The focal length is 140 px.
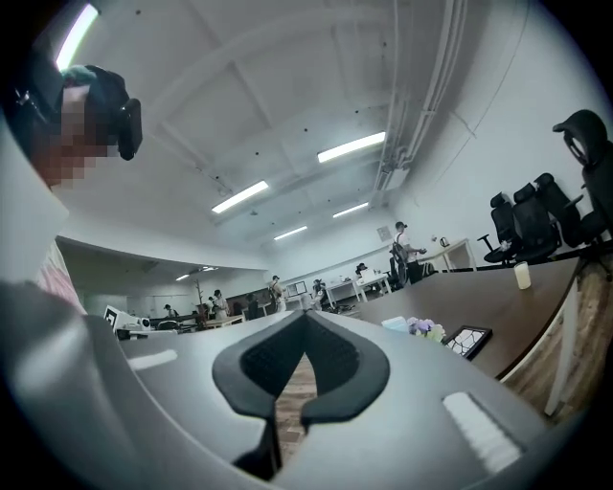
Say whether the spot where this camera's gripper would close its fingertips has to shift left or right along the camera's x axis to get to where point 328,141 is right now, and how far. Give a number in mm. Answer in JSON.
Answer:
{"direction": "right", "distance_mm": 472}

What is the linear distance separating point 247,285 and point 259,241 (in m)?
1.879

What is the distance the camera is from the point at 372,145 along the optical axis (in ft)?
9.771

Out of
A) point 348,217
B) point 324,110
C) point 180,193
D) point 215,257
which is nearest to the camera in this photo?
point 324,110

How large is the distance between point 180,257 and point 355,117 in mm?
4760

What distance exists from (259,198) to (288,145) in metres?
1.584

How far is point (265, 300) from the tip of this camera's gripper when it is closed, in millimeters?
6668

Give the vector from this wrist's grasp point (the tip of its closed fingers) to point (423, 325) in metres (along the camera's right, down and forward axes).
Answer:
(0.381, 0.226, 0.240)

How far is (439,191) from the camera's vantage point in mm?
2590

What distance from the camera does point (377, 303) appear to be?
1065mm

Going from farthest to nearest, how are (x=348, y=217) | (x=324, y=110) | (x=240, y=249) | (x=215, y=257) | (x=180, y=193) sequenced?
(x=348, y=217) → (x=240, y=249) → (x=215, y=257) → (x=180, y=193) → (x=324, y=110)

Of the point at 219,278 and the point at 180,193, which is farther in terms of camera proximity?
the point at 219,278

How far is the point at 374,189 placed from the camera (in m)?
4.036

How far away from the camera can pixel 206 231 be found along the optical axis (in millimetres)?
3585

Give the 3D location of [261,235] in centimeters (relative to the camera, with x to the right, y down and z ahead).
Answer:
(-177.2, -11.6, 557.1)

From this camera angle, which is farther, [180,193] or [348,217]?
[348,217]

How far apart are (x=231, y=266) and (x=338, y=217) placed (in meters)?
4.455

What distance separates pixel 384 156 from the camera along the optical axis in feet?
10.293

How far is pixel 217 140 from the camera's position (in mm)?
2079

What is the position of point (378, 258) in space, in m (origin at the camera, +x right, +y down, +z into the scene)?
(2.864, 0.800, 5.387)

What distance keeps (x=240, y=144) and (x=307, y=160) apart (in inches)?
60.78

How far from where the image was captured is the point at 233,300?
19.907ft

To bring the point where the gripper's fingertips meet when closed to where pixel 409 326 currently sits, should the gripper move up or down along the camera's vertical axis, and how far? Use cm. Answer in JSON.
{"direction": "down", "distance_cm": 23.8}

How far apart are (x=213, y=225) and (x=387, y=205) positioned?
6.601m

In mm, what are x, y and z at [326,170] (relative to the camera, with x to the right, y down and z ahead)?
(493, -1741, 3485)

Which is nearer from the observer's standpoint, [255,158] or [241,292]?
[255,158]

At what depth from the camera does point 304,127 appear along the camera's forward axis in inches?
94.38
